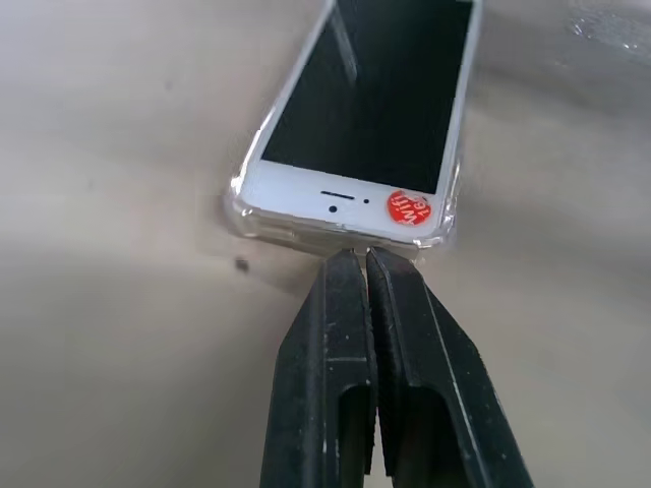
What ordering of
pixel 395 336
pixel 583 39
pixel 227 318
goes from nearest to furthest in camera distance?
pixel 395 336 < pixel 227 318 < pixel 583 39

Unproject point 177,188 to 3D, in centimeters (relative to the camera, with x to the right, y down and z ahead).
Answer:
(-4.1, -1.6, 11.2)

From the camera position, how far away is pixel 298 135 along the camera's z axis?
116 millimetres

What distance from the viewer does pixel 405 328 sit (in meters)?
0.064

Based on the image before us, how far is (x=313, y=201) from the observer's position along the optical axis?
10.6 centimetres

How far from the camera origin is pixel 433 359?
60 millimetres

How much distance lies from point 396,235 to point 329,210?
18 mm

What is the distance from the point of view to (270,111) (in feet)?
0.426

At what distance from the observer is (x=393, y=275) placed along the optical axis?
77 mm

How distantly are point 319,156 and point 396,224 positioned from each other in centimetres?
2.9

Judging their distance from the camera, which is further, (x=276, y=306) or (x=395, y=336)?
(x=276, y=306)

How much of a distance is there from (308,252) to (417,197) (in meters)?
0.033

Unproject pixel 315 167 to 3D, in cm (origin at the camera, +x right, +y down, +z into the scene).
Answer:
(-0.3, -2.2, 11.1)

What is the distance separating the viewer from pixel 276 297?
0.328 feet

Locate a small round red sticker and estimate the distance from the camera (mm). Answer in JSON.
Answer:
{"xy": [409, 208], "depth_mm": 108}

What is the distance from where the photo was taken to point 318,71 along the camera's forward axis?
12.9 centimetres

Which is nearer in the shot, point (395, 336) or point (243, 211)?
point (395, 336)

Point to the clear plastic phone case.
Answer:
(245, 208)
